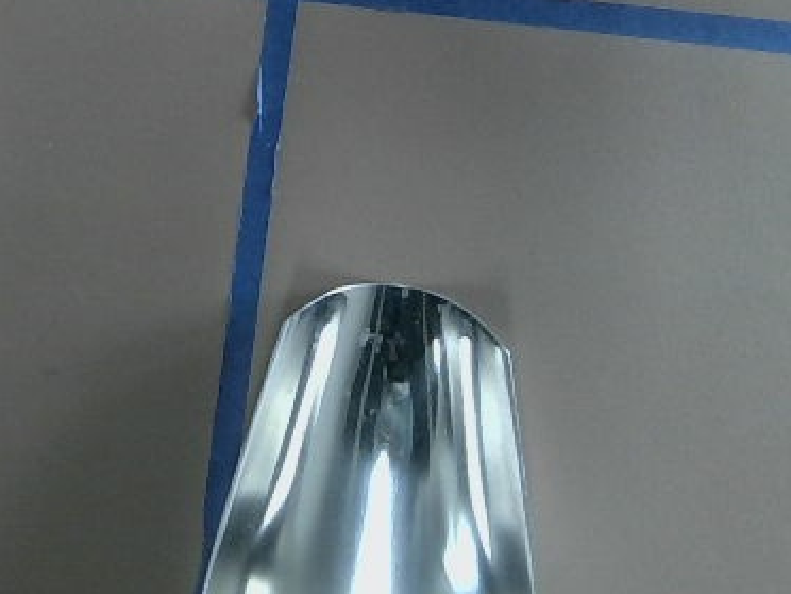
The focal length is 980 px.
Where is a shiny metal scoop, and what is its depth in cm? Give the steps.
Pixel: (368, 571)
Endpoints: (232, 491), (522, 491)
Span in the image = 522 − 232 = 290 px
Physical span ≈ 8.9 cm
Distance from the camera = focal length × physical span ÷ span in the image = 980 × 8.9 ÷ 290 = 30.1 cm
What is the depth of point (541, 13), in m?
0.320
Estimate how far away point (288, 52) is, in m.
0.326
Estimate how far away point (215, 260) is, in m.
0.328
